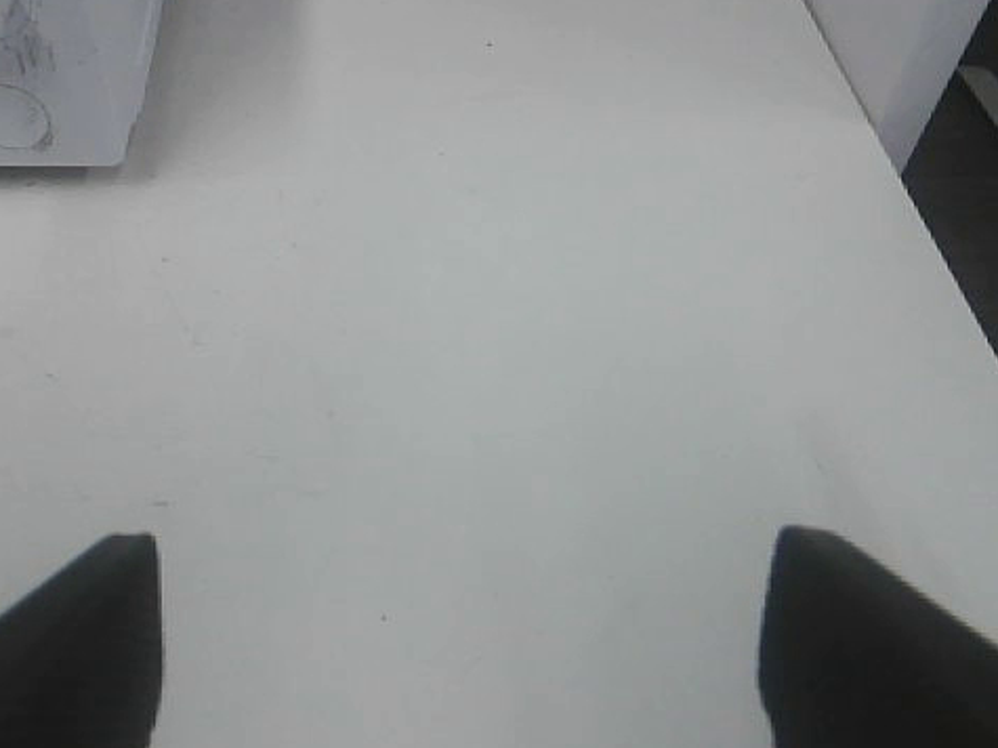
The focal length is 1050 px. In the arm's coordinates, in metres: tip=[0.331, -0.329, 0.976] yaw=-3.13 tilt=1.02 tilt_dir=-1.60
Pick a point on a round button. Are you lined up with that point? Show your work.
Round button: at (5, 116)
Going straight down, the gripper lands: below the picture
Offset right in the picture ≈ -0.182 m
Offset up in the picture ≈ 0.319 m
Picture right, in the arm's axes = (cos(yaw), sin(yaw)) = (cos(-3.13), sin(-3.13)) = (-1.000, -0.012)
Picture up, in the arm's axes = (-sin(yaw), cos(yaw)) = (0.012, -1.000)
Move = offset right × picture right + offset up × picture up = -0.182 × (-1.000, -0.012) + 0.319 × (0.012, -1.000) = (0.186, -0.317) m
Goal = tip + move = (0.331, -0.329) + (0.186, -0.317) = (0.517, -0.646) m
Distance to move = √(0.186² + (-0.317)²) = 0.368 m
Lined up (within 0.02 m)? 0.368 ≥ 0.02, so no
